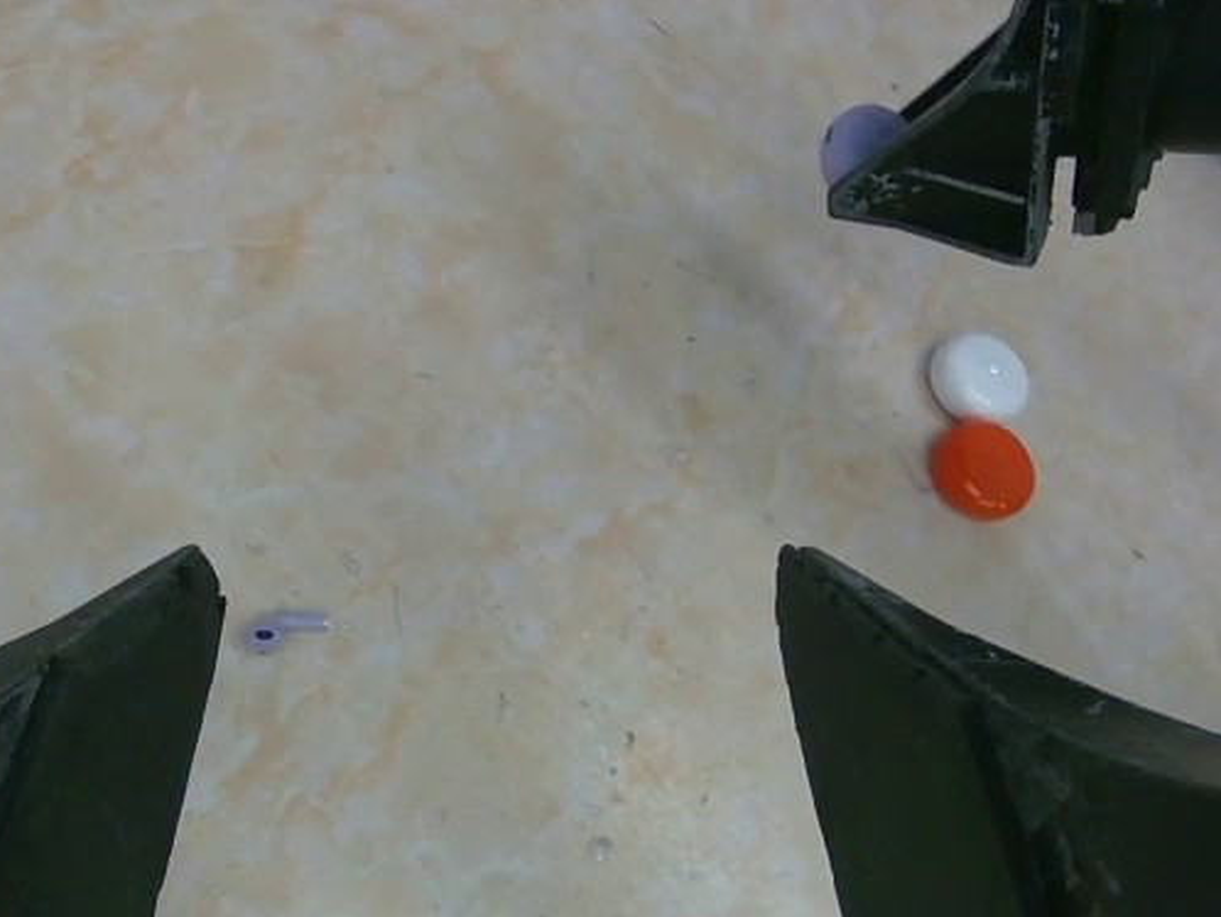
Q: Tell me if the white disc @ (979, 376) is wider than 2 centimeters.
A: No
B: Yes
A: B
